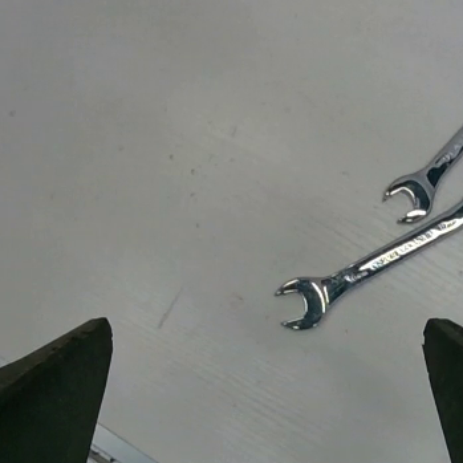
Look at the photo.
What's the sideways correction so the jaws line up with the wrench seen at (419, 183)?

9.5 cm to the right to line up with the wrench seen at (419, 183).

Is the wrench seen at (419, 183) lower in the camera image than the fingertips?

No.

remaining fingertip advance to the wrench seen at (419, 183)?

16.3 cm in the pointing direction.

